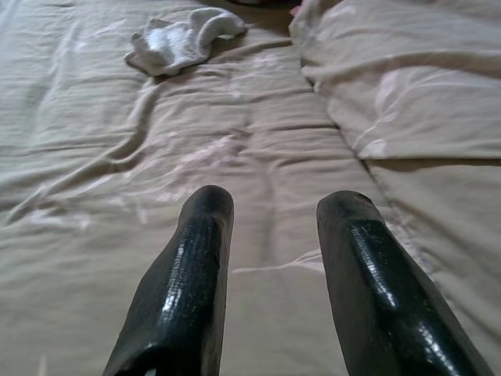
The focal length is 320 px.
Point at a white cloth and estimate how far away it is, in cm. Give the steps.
Location: (185, 35)
Endpoints: (127, 63), (236, 15)
Span in the image = √((236 - 127)² + (63 - 15)²) = 119 px
Physical span ≈ 21.8 cm
Depth = focal length × physical span / span in the image = 320 × 21.8 / 119 = 58.6 cm
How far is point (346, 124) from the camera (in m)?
0.38
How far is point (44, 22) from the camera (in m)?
0.61
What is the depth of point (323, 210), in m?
0.10
